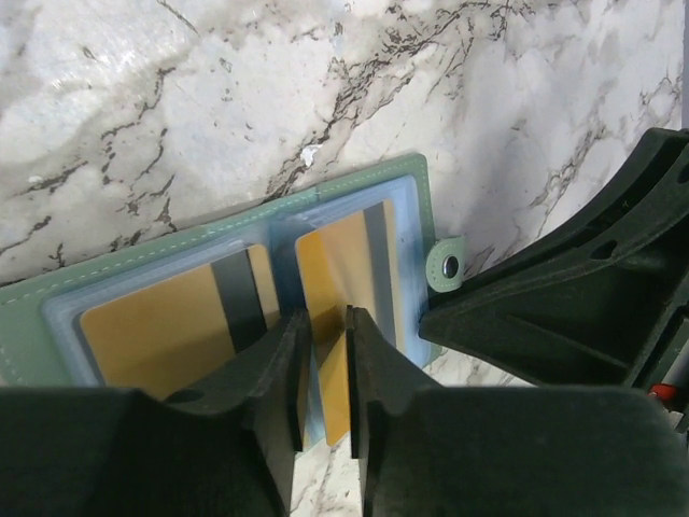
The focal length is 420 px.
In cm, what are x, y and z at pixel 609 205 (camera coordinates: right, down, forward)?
(10.4, -2.3, 16.5)

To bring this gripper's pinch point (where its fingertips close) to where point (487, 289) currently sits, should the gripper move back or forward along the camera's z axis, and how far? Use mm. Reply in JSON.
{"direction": "forward", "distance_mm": 24}

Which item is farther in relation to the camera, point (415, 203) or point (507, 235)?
point (507, 235)

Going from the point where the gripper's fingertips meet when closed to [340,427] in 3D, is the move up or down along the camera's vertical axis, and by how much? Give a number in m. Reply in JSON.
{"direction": "down", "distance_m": 0.047}

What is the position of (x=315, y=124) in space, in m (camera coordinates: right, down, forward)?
(-0.011, -0.049, 0.150)

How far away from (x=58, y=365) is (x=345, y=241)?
93 mm

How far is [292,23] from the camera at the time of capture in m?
0.137

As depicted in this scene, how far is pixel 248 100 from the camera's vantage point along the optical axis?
133 mm

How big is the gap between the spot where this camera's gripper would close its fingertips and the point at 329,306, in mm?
5

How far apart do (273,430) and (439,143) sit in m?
0.146

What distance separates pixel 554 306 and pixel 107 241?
15.6 centimetres

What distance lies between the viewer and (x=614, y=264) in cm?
14.3

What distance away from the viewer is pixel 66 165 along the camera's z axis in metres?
0.107

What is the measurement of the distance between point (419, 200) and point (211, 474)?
0.152m

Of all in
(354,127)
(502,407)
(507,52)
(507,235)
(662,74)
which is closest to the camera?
(502,407)

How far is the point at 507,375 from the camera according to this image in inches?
10.91

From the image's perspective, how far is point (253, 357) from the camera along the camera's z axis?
0.099 m

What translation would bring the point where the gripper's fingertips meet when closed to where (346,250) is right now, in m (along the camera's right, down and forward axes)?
(0.006, -0.024, 0.006)

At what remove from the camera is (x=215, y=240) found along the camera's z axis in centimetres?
13.2

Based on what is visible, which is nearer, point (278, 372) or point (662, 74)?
point (278, 372)

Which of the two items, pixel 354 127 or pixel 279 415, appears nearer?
pixel 279 415

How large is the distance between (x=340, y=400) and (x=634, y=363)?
108mm

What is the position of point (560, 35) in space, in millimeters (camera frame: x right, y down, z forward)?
(120, -129, 235)

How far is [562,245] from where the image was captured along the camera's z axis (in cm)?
17.4

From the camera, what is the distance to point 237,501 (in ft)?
0.223

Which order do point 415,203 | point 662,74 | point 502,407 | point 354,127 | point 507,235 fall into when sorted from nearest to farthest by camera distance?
point 502,407, point 354,127, point 415,203, point 507,235, point 662,74
